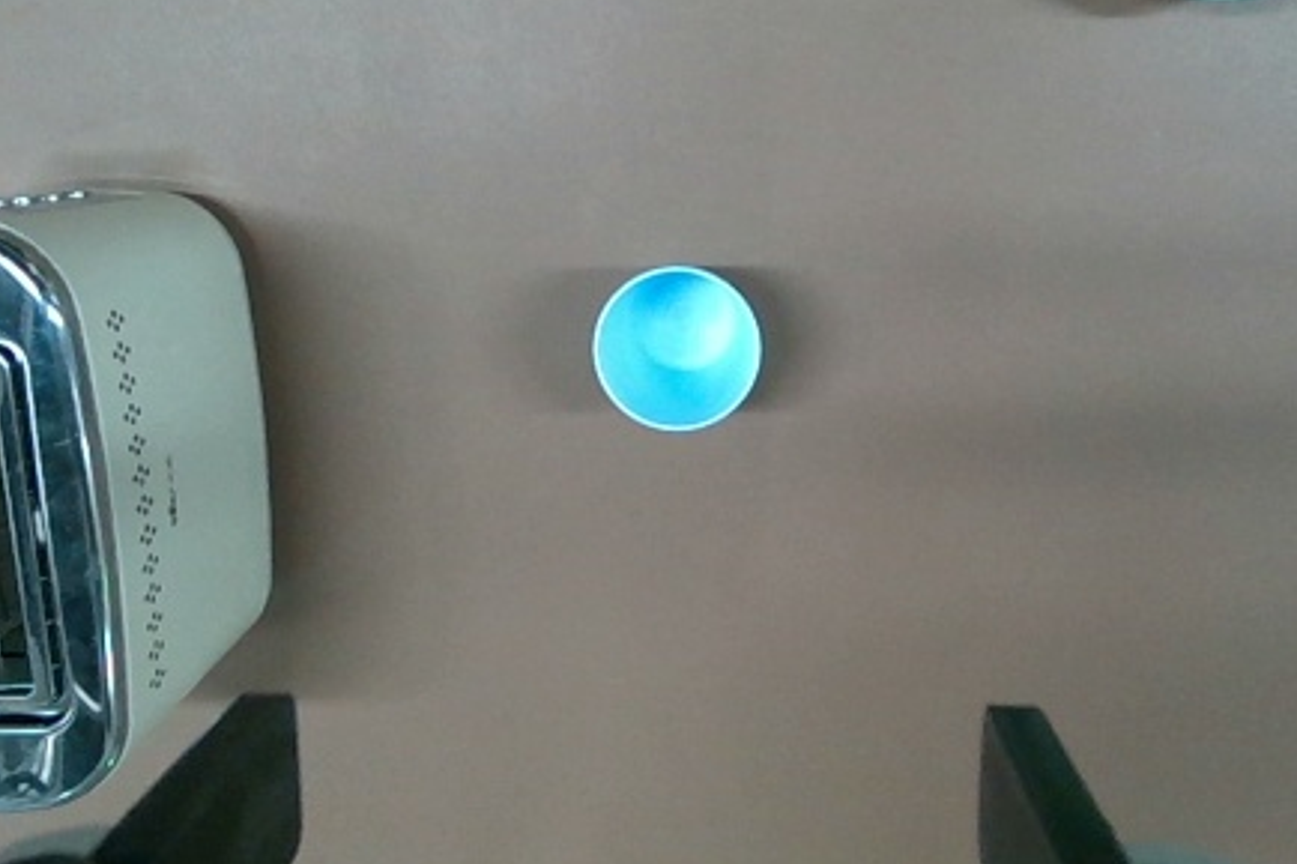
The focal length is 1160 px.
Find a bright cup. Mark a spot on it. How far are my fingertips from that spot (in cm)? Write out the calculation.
Where the fingertips would meet: pixel (642, 767), depth ≈ 16.4 cm
Bright cup: pixel (676, 339), depth ≈ 60.9 cm
Ahead = object depth − fingertip depth = 60.9 − 16.4 = 44.5 cm
Right of the fingertips ≈ -1.0 cm
Down from the fingertips ≈ -5.7 cm
Straight-line distance = √(ahead² + right² + down²) = √(44.5² + (-1.0)² + (-5.7)²) = 44.9 cm
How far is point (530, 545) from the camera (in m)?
0.64
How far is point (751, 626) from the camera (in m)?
0.65
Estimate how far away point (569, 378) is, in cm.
62.5
